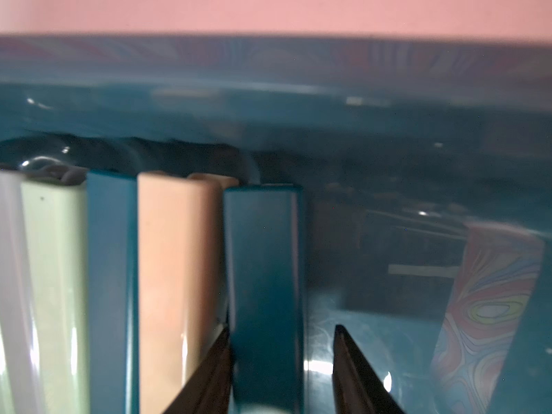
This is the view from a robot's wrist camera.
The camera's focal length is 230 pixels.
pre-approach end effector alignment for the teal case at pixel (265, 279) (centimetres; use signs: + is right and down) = -0.9, -2.8
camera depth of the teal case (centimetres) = 8.5
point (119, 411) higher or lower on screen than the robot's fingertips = lower
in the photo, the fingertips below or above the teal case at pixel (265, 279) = below
